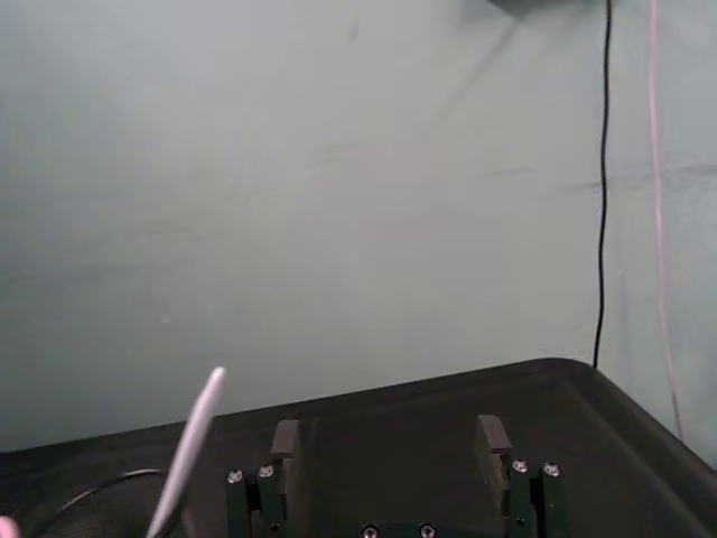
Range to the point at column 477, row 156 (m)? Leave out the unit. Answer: 0.758
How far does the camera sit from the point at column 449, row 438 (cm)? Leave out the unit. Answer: 43.7
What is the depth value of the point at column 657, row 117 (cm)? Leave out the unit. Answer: 74.9
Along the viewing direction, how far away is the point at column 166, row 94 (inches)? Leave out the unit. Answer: 27.9
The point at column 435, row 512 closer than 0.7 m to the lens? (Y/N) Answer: Y.
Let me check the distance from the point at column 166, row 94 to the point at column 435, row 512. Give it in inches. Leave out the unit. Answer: 27.7
